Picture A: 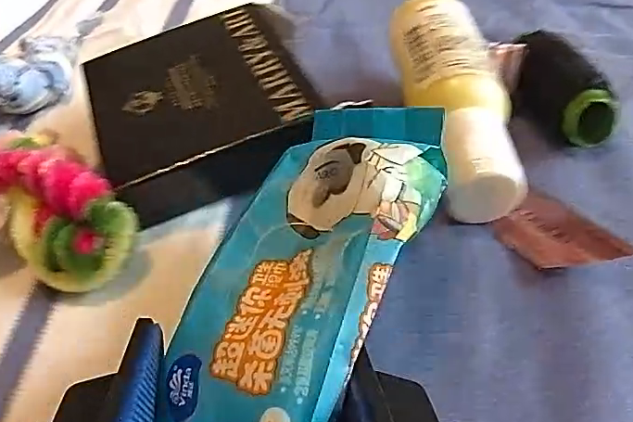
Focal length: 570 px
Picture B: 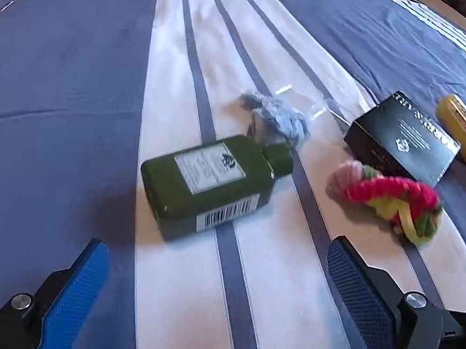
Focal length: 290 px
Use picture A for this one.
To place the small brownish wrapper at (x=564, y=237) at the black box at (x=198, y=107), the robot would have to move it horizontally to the left in the image.
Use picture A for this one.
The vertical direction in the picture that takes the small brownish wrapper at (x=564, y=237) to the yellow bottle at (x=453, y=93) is up.
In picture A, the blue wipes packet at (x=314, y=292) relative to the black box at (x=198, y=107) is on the right.
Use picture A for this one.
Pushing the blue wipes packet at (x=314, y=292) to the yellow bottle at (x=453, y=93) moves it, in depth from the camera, farther
